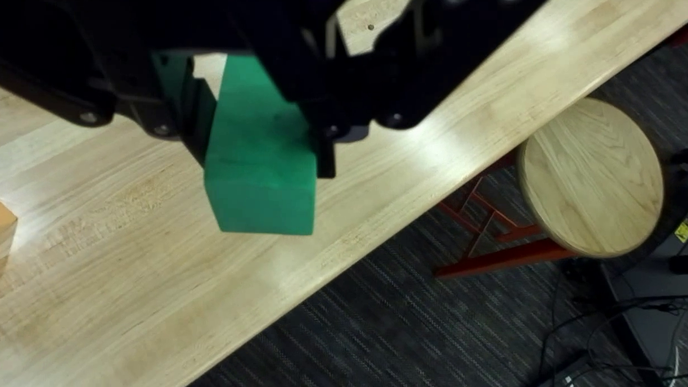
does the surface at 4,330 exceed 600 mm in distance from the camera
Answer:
no
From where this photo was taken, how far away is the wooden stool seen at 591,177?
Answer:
832 mm
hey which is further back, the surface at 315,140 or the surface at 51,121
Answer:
the surface at 51,121
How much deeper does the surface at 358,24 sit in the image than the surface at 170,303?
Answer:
92 mm
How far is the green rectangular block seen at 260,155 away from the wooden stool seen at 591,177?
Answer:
868 mm
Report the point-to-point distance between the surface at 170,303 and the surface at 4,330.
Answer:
116 mm
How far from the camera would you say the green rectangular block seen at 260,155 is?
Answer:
145 mm
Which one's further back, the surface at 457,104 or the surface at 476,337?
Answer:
the surface at 476,337
